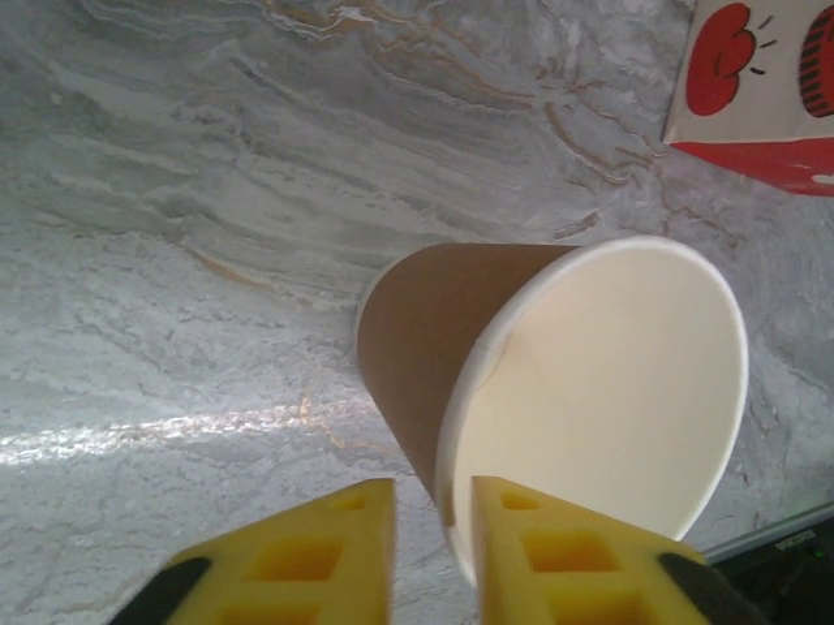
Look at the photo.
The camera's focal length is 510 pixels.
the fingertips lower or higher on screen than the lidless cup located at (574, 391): Lower
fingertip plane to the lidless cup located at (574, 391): 2.7 inches
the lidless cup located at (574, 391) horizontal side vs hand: Right
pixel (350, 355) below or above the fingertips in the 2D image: Above
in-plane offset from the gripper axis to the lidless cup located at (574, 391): Right: 1.8 inches / down: 0.8 inches
